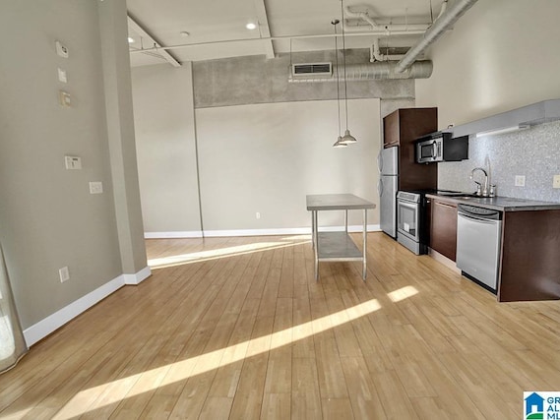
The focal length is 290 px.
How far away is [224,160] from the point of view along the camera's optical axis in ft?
19.3

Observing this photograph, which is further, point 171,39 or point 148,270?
point 171,39

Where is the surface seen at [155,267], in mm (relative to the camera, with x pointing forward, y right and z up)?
(4106, -1787, -818)

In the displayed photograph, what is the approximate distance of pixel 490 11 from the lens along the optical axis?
3446 mm

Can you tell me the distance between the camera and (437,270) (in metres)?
3.46

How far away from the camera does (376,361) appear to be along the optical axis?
1814 mm

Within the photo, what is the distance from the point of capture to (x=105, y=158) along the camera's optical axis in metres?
3.18

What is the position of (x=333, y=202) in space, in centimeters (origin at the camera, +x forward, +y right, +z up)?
(328, 61, 9)

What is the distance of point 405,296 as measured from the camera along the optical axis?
278 cm

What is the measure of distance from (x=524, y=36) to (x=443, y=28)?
812 millimetres

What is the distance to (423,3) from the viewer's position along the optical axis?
3.95 m

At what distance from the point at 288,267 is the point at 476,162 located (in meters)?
2.83

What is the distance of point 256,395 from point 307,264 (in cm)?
242

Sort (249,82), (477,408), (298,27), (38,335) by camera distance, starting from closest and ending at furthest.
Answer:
1. (477,408)
2. (38,335)
3. (298,27)
4. (249,82)

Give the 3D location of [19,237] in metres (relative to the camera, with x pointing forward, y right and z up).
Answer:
(2.12, -1.92, -0.20)

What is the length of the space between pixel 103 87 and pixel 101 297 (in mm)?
2282

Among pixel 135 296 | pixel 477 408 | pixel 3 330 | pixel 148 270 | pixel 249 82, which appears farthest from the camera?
pixel 249 82

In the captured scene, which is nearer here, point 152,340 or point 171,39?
point 152,340

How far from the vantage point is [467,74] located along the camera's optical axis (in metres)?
3.97

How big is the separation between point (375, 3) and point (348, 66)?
47.2 inches

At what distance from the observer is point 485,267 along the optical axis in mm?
2743

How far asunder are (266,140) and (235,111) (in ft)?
2.74

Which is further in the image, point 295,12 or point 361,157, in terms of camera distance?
point 361,157
